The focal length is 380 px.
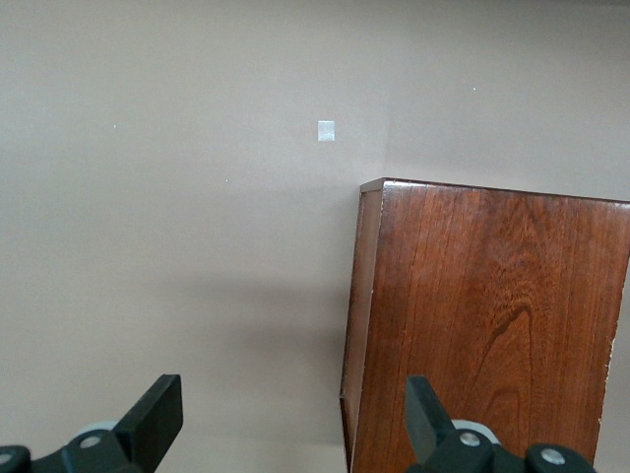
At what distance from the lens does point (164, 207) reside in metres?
0.57

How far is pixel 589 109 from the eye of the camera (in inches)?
22.33

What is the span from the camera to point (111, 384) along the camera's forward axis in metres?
0.60

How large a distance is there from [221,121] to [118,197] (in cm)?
19.4

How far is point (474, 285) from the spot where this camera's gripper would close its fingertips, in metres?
0.27

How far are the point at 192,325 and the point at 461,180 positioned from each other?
47.0 centimetres

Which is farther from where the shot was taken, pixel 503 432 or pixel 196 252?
pixel 196 252

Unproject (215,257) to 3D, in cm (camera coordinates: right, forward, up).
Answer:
(-15.8, 58.4, -2.6)

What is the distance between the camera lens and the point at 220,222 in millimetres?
578

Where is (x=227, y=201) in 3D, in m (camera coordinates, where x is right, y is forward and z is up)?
(-0.136, 0.575, 0.059)

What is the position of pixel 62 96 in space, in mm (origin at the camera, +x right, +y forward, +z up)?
(-375, 555, 212)

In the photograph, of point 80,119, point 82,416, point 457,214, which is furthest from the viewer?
point 82,416

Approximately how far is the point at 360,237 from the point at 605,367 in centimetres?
30.2

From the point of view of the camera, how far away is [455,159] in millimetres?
573

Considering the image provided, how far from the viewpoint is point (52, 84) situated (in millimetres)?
553

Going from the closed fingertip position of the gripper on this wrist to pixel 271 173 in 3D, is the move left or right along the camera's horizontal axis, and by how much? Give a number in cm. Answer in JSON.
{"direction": "left", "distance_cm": 6.0}

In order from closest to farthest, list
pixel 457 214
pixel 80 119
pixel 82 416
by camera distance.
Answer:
pixel 457 214, pixel 80 119, pixel 82 416

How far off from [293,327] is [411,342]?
25.3 cm

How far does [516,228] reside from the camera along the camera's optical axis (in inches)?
14.77

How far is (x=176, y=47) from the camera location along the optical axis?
0.55 m

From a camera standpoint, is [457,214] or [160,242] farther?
[160,242]

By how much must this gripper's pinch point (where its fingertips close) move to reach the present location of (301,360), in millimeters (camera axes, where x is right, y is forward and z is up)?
(-16, 438, -126)

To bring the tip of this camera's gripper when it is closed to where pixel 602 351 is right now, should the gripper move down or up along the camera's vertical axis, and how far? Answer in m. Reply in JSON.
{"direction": "down", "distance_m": 0.051}

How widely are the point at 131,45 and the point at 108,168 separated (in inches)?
7.13

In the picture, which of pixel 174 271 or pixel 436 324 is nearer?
pixel 436 324

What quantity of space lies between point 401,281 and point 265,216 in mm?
269

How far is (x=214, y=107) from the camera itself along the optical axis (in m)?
0.56
